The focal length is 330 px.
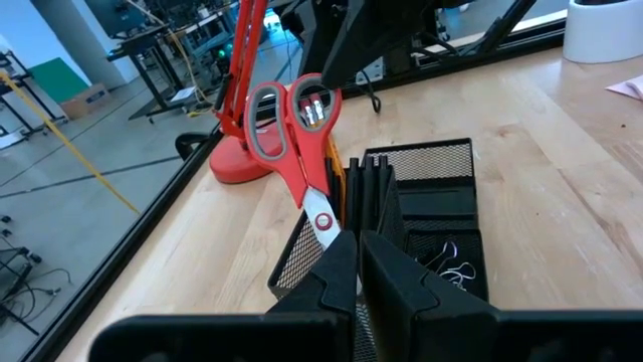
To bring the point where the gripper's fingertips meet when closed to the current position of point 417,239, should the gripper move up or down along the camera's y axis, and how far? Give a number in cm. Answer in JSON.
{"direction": "down", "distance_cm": 2.7}

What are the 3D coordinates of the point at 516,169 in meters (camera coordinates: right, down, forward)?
(0.192, -0.015, 0.321)

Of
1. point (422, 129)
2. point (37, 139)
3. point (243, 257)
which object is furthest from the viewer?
point (37, 139)

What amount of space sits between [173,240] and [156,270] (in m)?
0.047

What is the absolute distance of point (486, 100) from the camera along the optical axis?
0.441 meters

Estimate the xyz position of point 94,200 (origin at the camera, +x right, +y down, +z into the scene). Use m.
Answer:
(-1.932, 0.135, 2.717)

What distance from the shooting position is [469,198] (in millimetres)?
294

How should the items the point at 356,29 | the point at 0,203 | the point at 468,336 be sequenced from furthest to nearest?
the point at 0,203
the point at 356,29
the point at 468,336

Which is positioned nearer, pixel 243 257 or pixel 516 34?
pixel 243 257

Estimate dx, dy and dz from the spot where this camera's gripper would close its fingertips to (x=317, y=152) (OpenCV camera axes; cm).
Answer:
(-1.4, -4.0, 10.7)

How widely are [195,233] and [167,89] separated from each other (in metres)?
4.316

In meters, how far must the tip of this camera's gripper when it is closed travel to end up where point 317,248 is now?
0.095

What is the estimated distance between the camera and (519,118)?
386mm

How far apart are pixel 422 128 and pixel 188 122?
3.614 metres

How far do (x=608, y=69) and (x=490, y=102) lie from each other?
0.143m

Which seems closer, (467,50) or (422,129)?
(422,129)

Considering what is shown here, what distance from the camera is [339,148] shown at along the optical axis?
463 millimetres

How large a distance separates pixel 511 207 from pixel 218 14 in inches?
202.26

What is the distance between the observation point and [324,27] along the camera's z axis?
256 millimetres

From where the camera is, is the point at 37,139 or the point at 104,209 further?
the point at 37,139

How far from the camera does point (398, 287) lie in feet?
0.223

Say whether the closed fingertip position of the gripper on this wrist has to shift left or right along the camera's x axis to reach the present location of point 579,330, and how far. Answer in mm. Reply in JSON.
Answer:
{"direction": "right", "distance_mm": 17}

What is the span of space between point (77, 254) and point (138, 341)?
2.637 meters

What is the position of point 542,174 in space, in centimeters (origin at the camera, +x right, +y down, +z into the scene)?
(20.6, -1.0, 30.5)

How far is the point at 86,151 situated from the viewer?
393.7 cm

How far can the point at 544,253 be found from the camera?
0.796 feet

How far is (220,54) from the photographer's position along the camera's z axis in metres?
4.347
